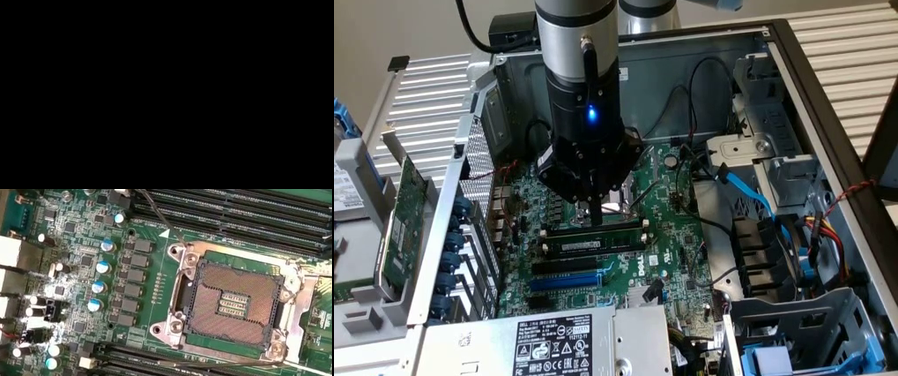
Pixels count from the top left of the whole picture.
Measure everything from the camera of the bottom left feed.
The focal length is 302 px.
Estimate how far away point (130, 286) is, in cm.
20.5
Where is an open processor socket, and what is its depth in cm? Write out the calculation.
Position in the image: (229, 303)
Endpoints: (173, 291), (299, 319)
Size in pixels = sqrt((299 - 173)^2 + (319 - 291)^2) = 129 px
Actual size: about 8.5 cm
Depth = focal length * actual size / size in pixels = 302 * 8.5 / 129 = 19.9 cm
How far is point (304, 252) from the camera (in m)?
0.203
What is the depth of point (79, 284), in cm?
21.1
